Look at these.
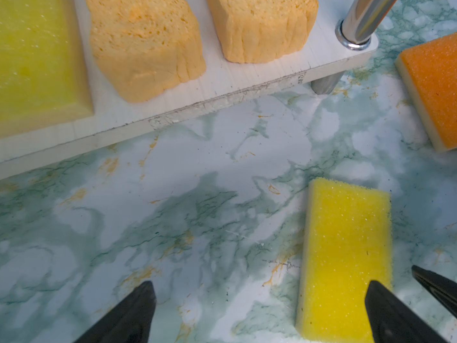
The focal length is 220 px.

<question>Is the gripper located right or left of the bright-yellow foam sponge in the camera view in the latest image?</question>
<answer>left</answer>
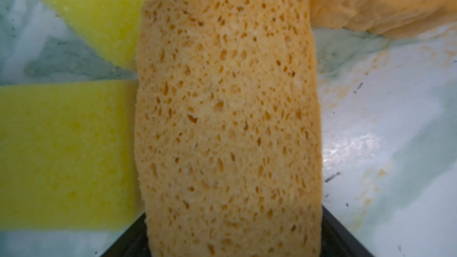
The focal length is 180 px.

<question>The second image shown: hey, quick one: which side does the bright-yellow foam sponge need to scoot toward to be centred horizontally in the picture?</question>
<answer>right</answer>
